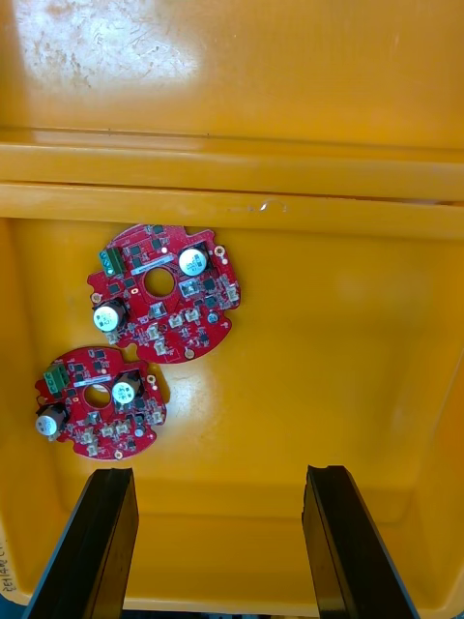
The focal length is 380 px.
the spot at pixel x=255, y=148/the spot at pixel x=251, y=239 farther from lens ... the spot at pixel x=251, y=239
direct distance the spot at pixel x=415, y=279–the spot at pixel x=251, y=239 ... 10.9 cm
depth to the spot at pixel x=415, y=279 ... 24.2 cm
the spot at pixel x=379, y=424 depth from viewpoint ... 28.9 cm
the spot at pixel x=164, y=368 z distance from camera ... 27.0 cm
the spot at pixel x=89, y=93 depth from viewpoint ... 20.3 cm
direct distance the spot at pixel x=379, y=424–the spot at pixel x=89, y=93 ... 29.4 cm
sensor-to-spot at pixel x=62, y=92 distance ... 20.3 cm
